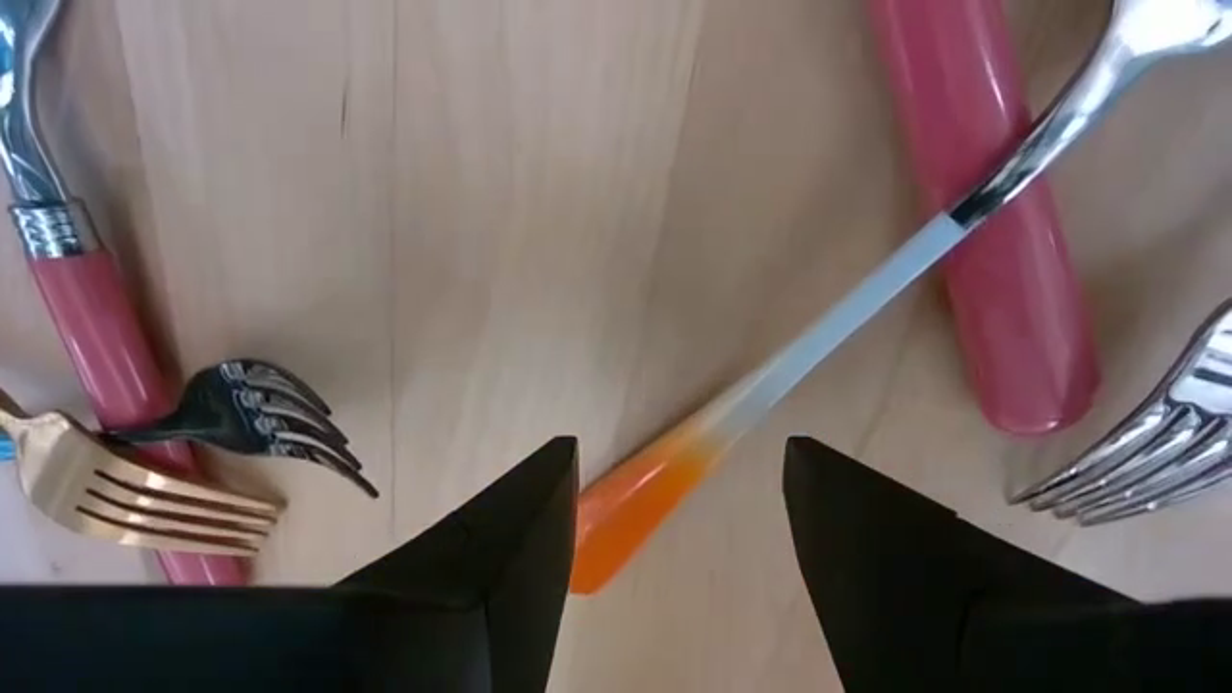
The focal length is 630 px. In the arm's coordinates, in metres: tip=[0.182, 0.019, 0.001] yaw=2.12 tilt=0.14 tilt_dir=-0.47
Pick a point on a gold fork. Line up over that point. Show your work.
Gold fork: pixel (133, 495)
Where the gripper would land: (681, 429)
Offset right in the image ~ -0.114 m
Offset up in the image ~ -0.018 m
Image right, in the arm's axes = (cos(yaw), sin(yaw)) = (cos(2.12), sin(2.12)) = (-0.522, 0.853)
Image up, in the arm's axes = (-sin(yaw), cos(yaw)) = (-0.853, -0.522)
Move = offset right * image right + offset up * image up = -0.114 * (-0.522, 0.853) + (-0.018) * (-0.853, -0.522) = (0.075, -0.088) m
Goal = tip + move = (0.182, 0.019) + (0.075, -0.088) = (0.257, -0.069) m
Distance to move = sqrt(0.075**2 + (-0.088)**2) = 0.116 m
Lined up to begin with (within 0.02 m)? 0.116 >= 0.02, so no
